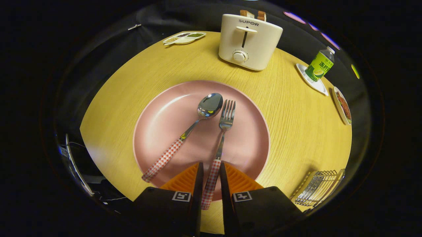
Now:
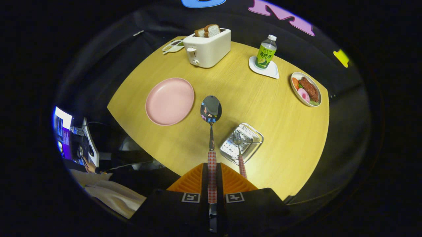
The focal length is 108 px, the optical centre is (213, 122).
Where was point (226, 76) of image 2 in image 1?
[286, 87]
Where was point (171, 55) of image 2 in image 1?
[178, 47]
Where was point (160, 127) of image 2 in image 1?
hidden
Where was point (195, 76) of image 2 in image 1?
[239, 81]
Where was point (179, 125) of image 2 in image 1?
hidden
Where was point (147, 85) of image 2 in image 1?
[136, 93]
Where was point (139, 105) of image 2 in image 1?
[122, 138]
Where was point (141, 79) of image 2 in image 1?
[127, 83]
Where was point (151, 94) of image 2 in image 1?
[145, 117]
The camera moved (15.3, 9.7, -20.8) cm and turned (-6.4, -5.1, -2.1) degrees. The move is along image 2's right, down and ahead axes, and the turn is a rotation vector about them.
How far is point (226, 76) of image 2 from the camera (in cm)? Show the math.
Match in image 1: (286, 87)
Lens distortion: too large to triangulate
Depth by eye ≈ 39.0 cm
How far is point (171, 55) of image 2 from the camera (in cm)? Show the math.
Match in image 1: (178, 47)
Lens distortion: too large to triangulate
Depth by eye ≈ 46.3 cm
